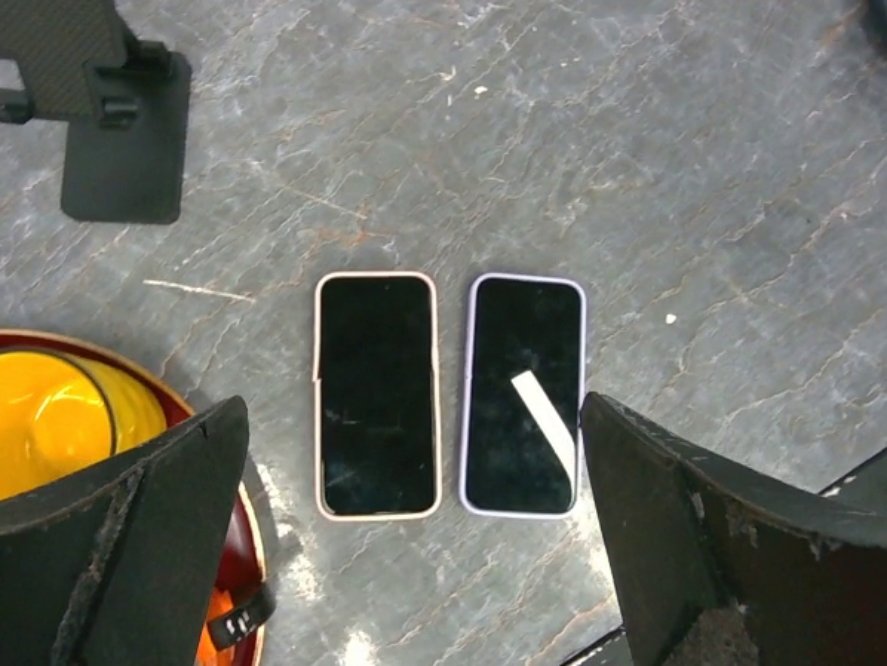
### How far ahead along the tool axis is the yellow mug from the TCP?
93 mm

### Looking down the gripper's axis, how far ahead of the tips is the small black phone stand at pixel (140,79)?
283 mm

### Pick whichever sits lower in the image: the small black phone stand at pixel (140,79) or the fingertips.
the fingertips

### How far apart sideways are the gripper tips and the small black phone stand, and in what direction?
178 mm to the left

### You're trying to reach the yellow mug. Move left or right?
left

